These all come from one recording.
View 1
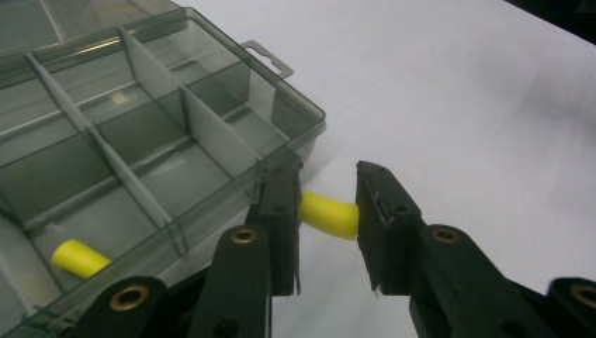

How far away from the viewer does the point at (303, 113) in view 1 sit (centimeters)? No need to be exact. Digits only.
18

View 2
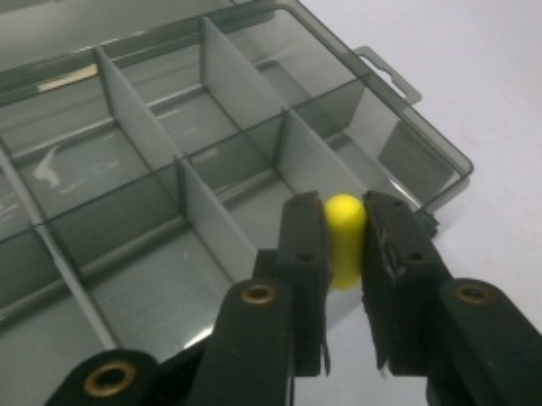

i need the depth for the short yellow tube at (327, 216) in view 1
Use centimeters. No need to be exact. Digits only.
9

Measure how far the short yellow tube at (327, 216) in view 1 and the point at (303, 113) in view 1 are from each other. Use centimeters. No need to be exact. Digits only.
10

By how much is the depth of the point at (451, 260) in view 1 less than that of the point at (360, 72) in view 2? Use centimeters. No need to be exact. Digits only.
13

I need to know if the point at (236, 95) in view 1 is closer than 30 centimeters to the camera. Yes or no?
Yes

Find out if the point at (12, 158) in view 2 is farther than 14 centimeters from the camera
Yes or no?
Yes

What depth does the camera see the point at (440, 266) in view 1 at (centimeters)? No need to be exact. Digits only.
6

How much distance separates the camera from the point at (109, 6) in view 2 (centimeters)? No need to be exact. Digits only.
25

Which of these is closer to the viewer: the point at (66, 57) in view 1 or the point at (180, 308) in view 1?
point at (180, 308) in view 1

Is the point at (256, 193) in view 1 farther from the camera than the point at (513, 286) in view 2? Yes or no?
No

